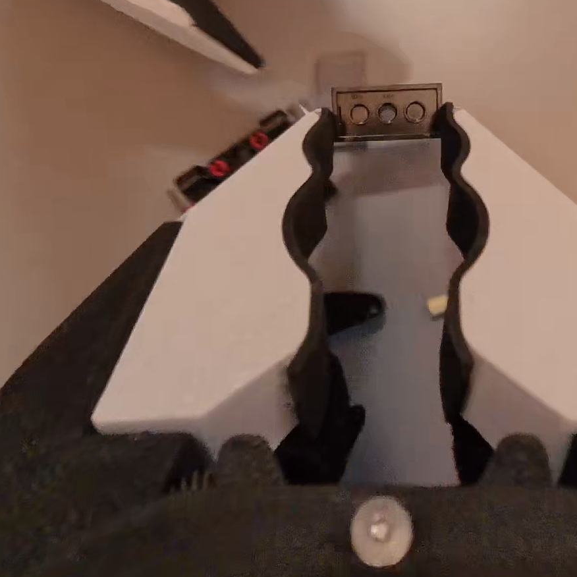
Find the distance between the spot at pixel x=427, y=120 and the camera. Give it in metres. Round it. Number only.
0.14
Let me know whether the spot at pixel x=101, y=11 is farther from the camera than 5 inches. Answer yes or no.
yes
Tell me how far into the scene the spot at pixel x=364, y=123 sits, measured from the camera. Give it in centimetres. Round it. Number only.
14
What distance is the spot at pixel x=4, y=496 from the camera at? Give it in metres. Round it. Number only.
0.07
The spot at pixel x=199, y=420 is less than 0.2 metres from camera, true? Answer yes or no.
yes
